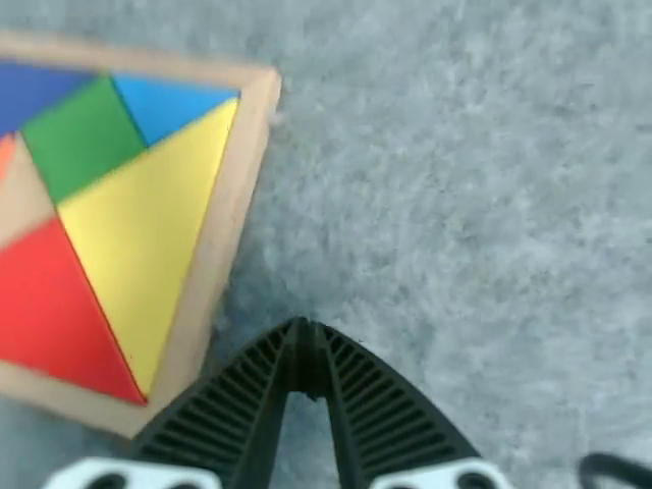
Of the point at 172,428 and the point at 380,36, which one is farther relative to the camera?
the point at 380,36

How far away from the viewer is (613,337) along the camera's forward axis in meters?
0.124

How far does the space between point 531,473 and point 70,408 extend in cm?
13.4

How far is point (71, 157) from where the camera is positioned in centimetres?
14.9

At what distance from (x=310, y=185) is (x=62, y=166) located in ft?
0.264

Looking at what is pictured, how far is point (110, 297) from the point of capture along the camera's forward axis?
0.451 ft

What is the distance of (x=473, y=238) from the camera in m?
0.134

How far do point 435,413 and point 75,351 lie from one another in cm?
10.8

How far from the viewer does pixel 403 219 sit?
13.8cm

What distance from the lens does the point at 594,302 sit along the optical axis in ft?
0.415

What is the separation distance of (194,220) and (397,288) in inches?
2.54

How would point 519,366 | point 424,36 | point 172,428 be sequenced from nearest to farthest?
point 172,428
point 519,366
point 424,36

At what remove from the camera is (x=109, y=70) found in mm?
154

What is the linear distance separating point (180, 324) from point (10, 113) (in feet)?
0.326

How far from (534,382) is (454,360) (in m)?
0.021

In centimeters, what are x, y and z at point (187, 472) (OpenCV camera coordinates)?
(-2.4, 3.7, 7.5)

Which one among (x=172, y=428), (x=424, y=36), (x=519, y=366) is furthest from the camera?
(x=424, y=36)

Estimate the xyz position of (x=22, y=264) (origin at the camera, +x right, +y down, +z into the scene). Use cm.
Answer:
(-9.9, 0.6, 14.4)

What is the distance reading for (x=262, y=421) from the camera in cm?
9.0

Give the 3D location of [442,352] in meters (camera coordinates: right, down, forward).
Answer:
(0.029, 0.031, 0.130)

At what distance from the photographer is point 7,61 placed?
6.52 inches
